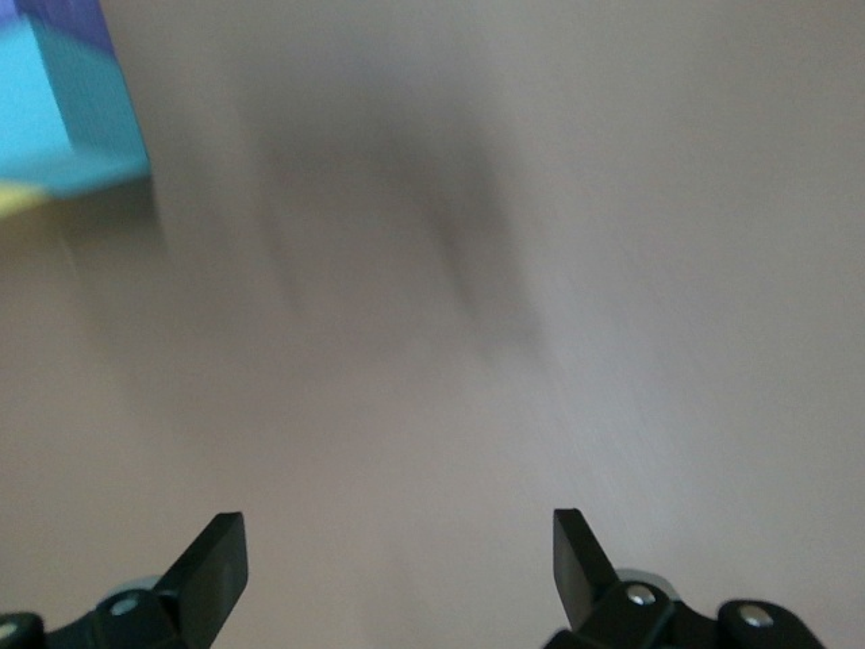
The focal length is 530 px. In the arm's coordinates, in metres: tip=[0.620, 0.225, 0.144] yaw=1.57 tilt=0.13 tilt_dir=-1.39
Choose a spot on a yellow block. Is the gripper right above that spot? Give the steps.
Yellow block: at (16, 196)
Going straight down, the gripper lands at: (445, 394)
Error right in the image ≈ -0.250 m
Error up in the image ≈ 0.118 m
Image right, in the arm's axes = (cos(yaw), sin(yaw)) = (cos(1.57), sin(1.57)) = (0.001, 1.000)
Image up, in the arm's axes = (-sin(yaw), cos(yaw)) = (-1.000, 0.001)
Move = error right × image right + error up × image up = -0.250 × (0.001, 1.000) + 0.118 × (-1.000, 0.001) = (-0.118, -0.250) m
Target = tip + move = (0.620, 0.225) + (-0.118, -0.250) = (0.502, -0.025) m
Length of the move = √((-0.118)² + (-0.250)²) = 0.276 m
Lined up (within 0.02 m)? 0.276 ≥ 0.02, so no
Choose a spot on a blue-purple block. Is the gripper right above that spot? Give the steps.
Blue-purple block: at (70, 135)
Going straight down, the gripper lands at: (445, 394)
Error right in the image ≈ -0.176 m
Error up in the image ≈ 0.141 m
Image right, in the arm's axes = (cos(yaw), sin(yaw)) = (cos(1.57), sin(1.57)) = (0.001, 1.000)
Image up, in the arm's axes = (-sin(yaw), cos(yaw)) = (-1.000, 0.001)
Move = error right × image right + error up × image up = -0.176 × (0.001, 1.000) + 0.141 × (-1.000, 0.001) = (-0.141, -0.176) m
Target = tip + move = (0.620, 0.225) + (-0.141, -0.176) = (0.479, 0.049) m
Length of the move = √((-0.141)² + (-0.176)²) = 0.226 m
Lined up (within 0.02 m)? 0.226 ≥ 0.02, so no
